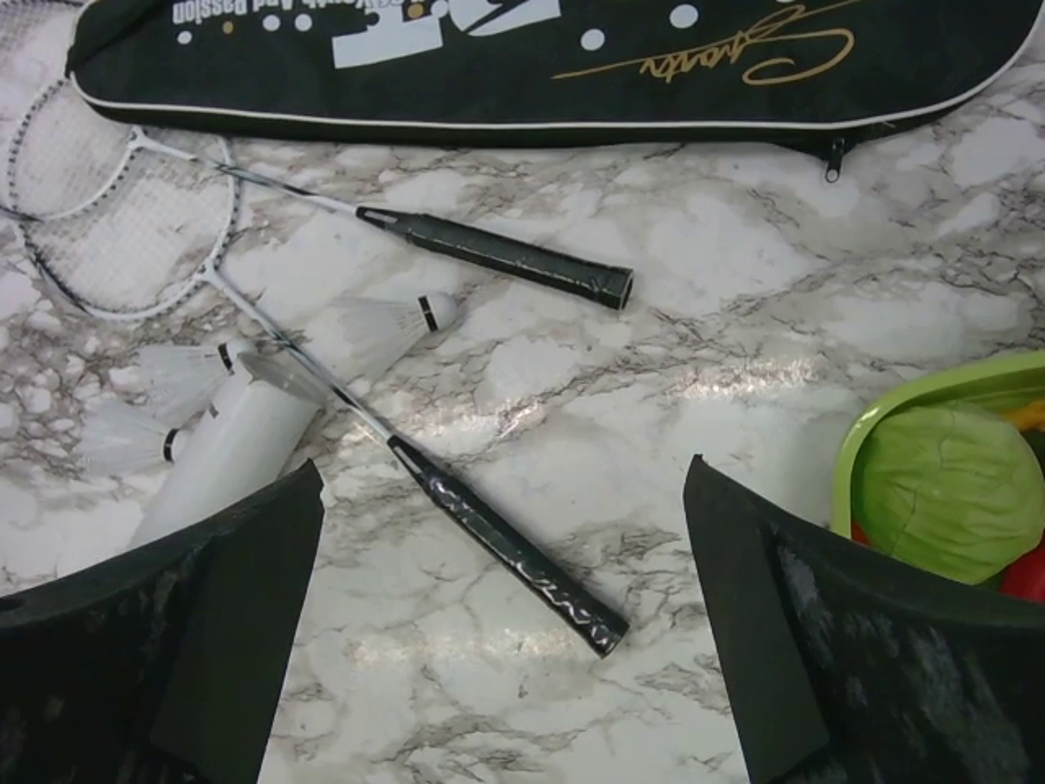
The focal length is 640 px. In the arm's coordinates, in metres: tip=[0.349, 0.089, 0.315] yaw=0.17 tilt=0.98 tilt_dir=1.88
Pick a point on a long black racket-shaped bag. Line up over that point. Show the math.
Long black racket-shaped bag: at (539, 66)
Spot straight below the gripper: (611, 465)
Offset right in the picture ≈ -0.040 m
Offset up in the picture ≈ 0.282 m
Picture right, in the arm's axes = (cos(yaw), sin(yaw)) = (cos(0.17), sin(0.17)) = (0.986, 0.169)
Picture up, in the arm's axes = (-sin(yaw), cos(yaw)) = (-0.169, 0.986)
Move = offset right × picture right + offset up × picture up = -0.040 × (0.986, 0.169) + 0.282 × (-0.169, 0.986) = (-0.087, 0.271) m
New position = tip + move = (0.349, 0.089) + (-0.087, 0.271) = (0.262, 0.360) m
Distance to move = √((-0.087)² + 0.271²) = 0.285 m
Lined up already (within 0.02 m)? 0.285 ≥ 0.02, so no
